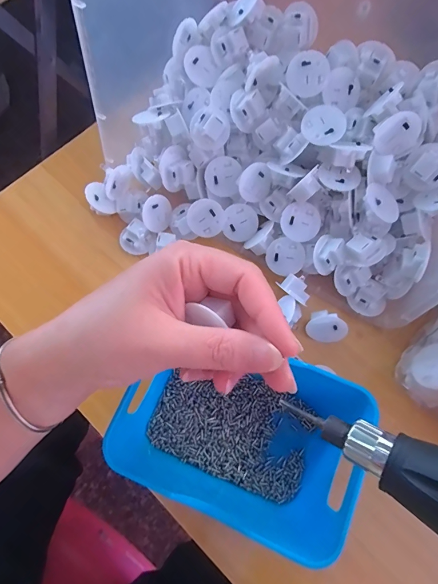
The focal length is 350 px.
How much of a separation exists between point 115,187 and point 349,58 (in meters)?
0.223

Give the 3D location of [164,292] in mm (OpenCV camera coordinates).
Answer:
(-26, 0, 167)

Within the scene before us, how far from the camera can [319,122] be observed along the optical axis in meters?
0.275

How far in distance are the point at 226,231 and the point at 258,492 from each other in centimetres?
21.2

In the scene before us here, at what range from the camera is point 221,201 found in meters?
0.314

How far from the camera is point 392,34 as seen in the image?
49.9cm

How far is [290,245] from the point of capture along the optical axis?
0.976 ft

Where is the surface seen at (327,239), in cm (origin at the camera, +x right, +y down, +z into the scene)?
(8.9, -4.3, 28.9)

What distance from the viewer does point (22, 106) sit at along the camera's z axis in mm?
960

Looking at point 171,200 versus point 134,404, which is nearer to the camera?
point 134,404

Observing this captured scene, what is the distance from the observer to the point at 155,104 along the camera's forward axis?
30.9 cm

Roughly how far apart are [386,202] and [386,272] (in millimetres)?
61

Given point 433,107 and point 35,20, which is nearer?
point 433,107

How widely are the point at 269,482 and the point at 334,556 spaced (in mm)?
72

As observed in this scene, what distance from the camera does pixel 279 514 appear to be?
243 mm

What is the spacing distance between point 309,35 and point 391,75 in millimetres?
76

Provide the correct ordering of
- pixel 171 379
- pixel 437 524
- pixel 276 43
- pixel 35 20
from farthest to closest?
pixel 35 20 → pixel 276 43 → pixel 171 379 → pixel 437 524

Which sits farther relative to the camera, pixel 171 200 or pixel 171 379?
pixel 171 200

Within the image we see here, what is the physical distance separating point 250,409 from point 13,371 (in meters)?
0.168

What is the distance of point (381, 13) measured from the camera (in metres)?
0.485

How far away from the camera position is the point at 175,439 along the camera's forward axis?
265 mm

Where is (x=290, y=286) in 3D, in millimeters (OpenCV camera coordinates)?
(58, -4, 290)

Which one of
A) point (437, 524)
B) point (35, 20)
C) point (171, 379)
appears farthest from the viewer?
point (35, 20)
